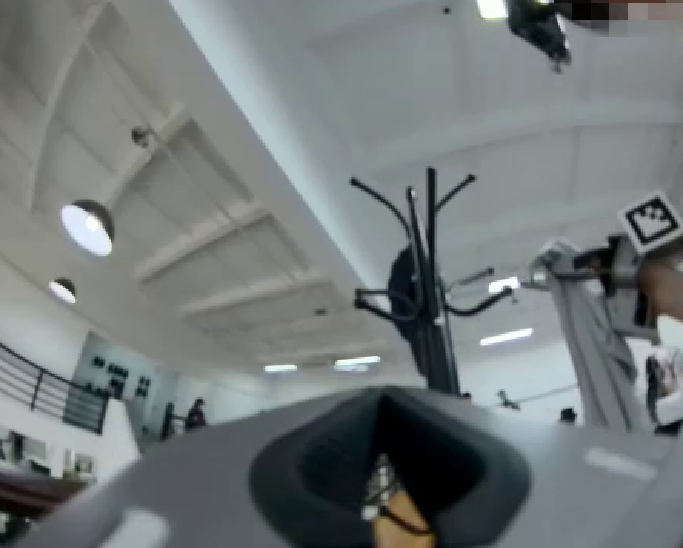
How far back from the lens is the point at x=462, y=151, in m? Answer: 2.25
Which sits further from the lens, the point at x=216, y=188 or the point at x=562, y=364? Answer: point at x=562, y=364
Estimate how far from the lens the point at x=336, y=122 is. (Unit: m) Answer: 2.12
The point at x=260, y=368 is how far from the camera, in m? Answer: 6.92
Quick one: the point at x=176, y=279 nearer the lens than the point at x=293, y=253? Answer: nope
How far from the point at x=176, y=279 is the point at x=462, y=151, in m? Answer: 5.55
